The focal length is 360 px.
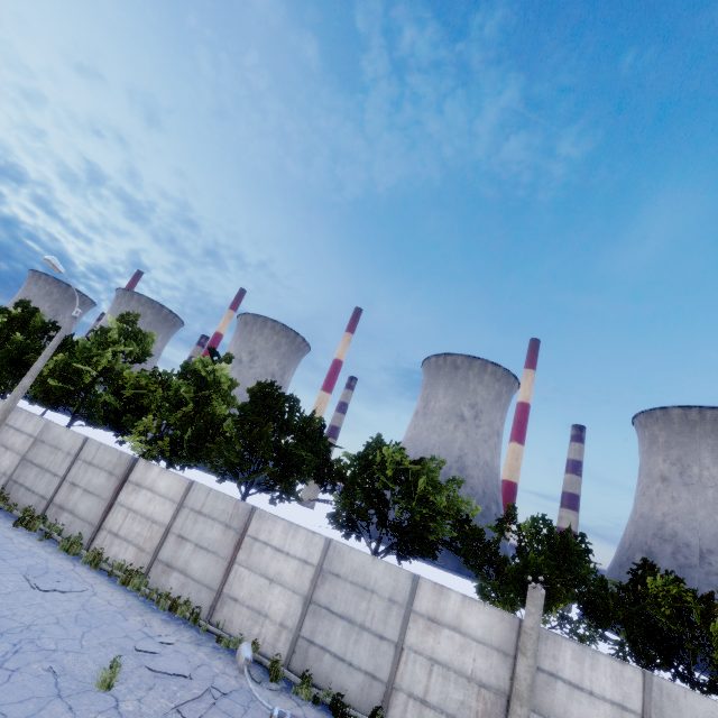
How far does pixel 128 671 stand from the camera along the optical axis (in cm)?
809

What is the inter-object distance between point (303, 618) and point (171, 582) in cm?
509

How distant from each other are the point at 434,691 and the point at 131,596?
975cm

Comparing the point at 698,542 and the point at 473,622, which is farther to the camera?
the point at 698,542

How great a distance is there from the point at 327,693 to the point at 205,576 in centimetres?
539

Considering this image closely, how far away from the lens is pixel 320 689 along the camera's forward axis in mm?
10297

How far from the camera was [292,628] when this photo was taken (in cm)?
1111

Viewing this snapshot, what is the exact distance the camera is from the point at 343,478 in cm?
1825

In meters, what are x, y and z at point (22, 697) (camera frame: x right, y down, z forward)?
(-6.07, 6.11, 6.48)

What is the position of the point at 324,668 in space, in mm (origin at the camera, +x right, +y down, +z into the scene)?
(-1000, 9033, 10492)

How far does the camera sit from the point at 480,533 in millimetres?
15180

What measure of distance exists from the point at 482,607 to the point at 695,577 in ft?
250

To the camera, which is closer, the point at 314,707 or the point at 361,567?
the point at 314,707

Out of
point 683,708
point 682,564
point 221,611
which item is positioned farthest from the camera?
point 682,564

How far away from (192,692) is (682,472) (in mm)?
90401

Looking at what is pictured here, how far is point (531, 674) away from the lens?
8.59 m

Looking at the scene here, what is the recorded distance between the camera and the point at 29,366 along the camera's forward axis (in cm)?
2152

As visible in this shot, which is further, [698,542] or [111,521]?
[698,542]

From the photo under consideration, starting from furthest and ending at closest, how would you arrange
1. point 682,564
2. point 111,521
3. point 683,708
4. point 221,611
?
1. point 682,564
2. point 111,521
3. point 221,611
4. point 683,708

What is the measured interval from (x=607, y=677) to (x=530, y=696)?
2.33 m

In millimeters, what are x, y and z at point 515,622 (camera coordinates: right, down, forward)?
(4339, 7294, 9953)

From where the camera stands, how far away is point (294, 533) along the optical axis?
40.4 ft

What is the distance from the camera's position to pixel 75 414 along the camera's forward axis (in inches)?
885
